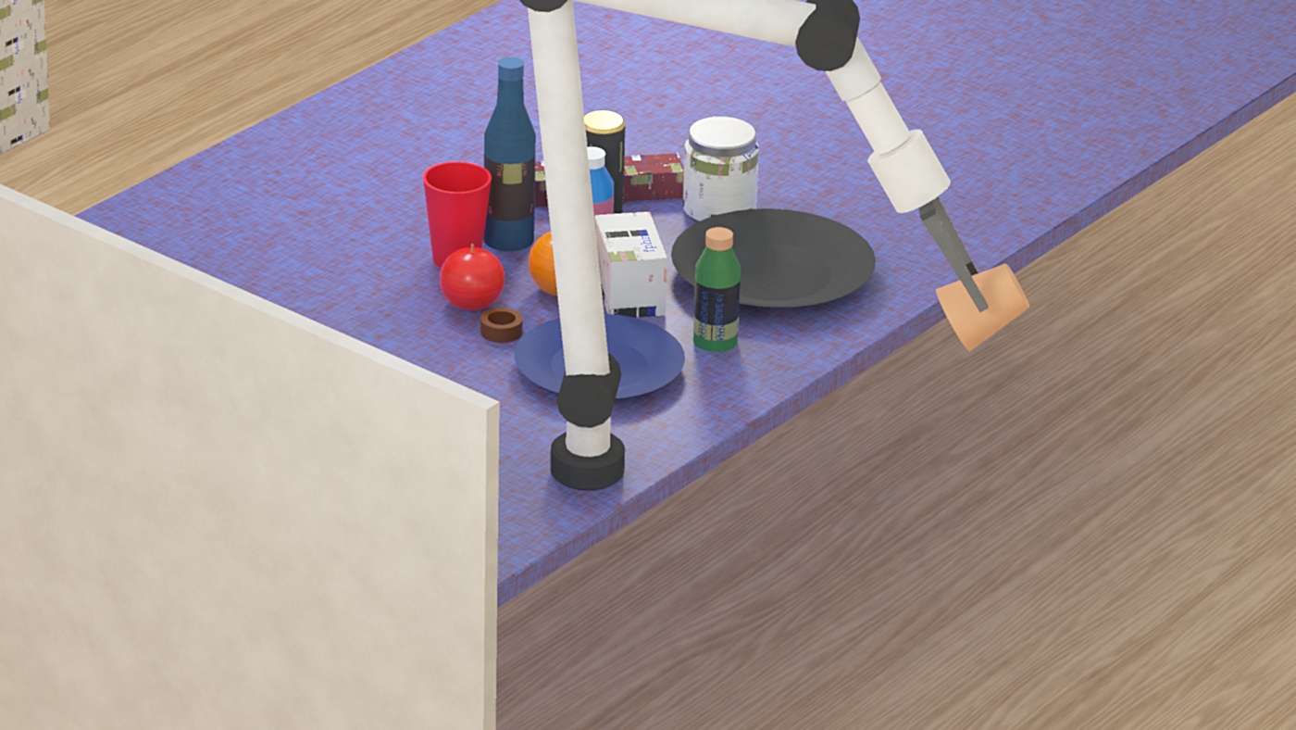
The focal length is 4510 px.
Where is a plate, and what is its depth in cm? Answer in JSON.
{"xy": [783, 256], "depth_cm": 527.3}
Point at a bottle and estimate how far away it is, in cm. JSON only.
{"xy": [716, 294], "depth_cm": 504.5}
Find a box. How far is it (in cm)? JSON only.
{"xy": [631, 265], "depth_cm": 511.0}
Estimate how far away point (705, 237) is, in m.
5.284
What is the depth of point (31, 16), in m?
6.708
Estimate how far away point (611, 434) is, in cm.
485.2
